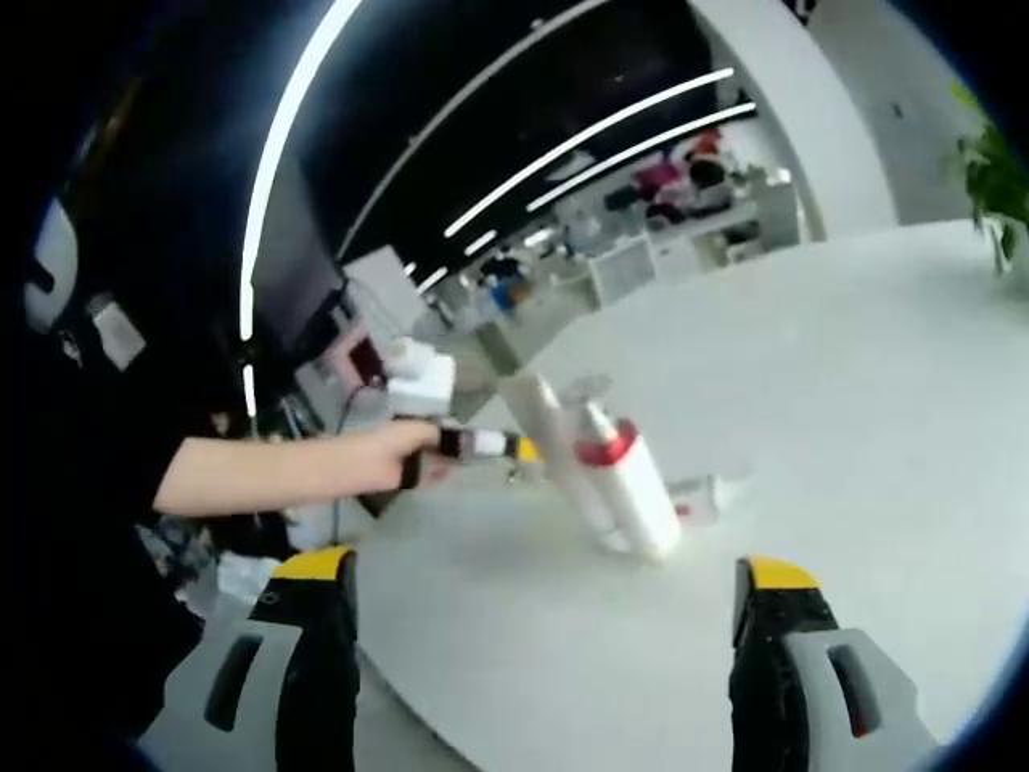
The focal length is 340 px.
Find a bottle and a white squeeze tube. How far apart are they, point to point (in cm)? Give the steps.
Bottle: pixel (613, 454), depth: about 21.5 cm
White squeeze tube: pixel (531, 398), depth: about 23.8 cm
Difference in the image plane: about 6.5 cm
Depth difference = 23.8 - 21.5 = 2.3 cm
Straight-line distance = sqrt(difference in the image plane^2 + depth difference^2) = sqrt(6.5^2 + 2.3^2) = 6.9 cm
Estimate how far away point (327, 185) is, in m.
2.377
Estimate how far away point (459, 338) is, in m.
3.751
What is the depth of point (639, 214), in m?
3.862
